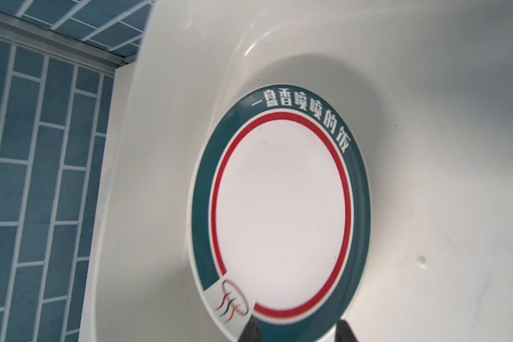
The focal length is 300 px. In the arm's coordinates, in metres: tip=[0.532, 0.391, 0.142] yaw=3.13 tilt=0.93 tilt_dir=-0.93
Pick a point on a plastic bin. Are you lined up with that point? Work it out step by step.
Plastic bin: at (456, 27)
Where the gripper would land if lowered straight down: (403, 289)
Offset right in the picture ~ 0.046 m
Offset up in the picture ~ 0.139 m
Picture right, in the arm's axes = (cos(yaw), sin(yaw)) = (cos(3.13), sin(3.13)) = (-1.000, 0.012)
Picture up, in the arm's axes = (-sin(yaw), cos(yaw)) = (-0.012, -1.000)
Move = offset right * picture right + offset up * picture up = 0.046 * (-1.000, 0.012) + 0.139 * (-0.012, -1.000) = (-0.048, -0.138) m
Goal = tip + move = (0.532, 0.391) + (-0.048, -0.138) = (0.484, 0.253) m
Length of the move = sqrt((-0.048)**2 + (-0.138)**2) = 0.146 m
Lined up (within 0.02 m)? 0.146 >= 0.02, so no
